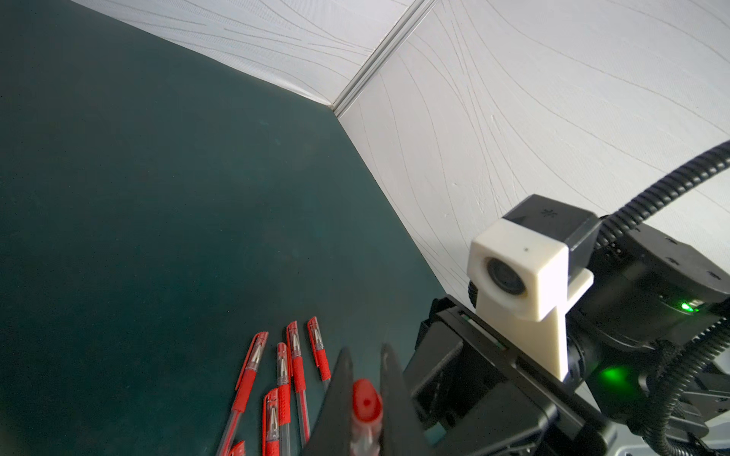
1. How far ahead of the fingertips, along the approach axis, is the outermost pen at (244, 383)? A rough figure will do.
approx. 7 cm
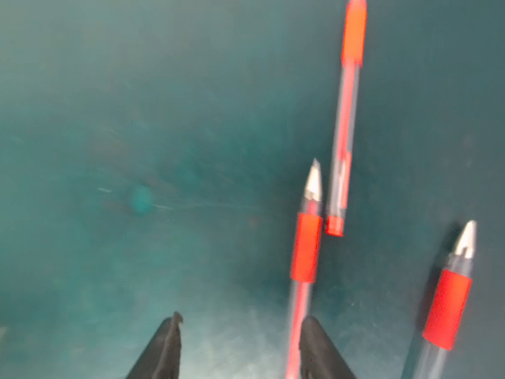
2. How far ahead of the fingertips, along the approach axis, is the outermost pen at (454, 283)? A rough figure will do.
approx. 4 cm
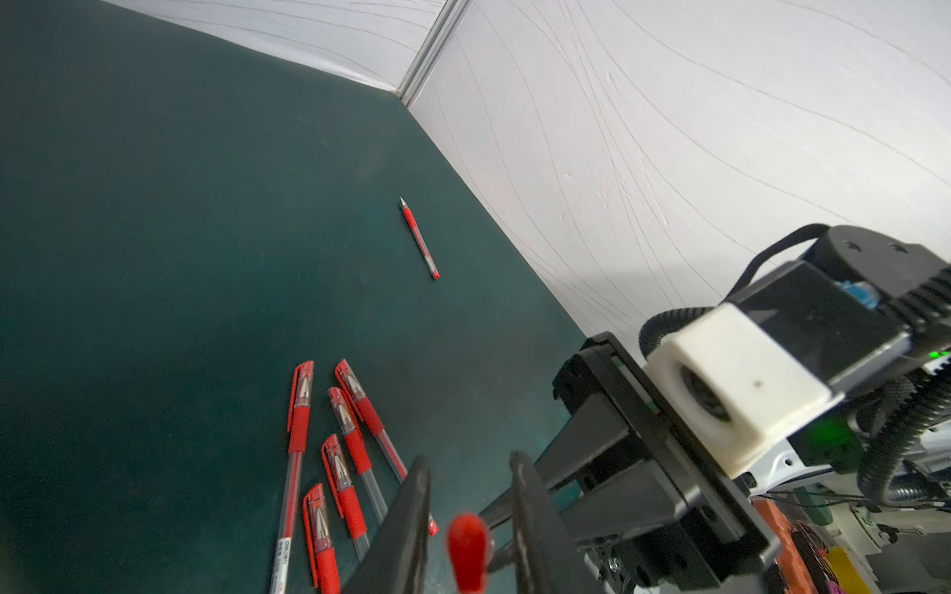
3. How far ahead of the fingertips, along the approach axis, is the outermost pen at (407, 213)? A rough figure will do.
approx. 40 cm
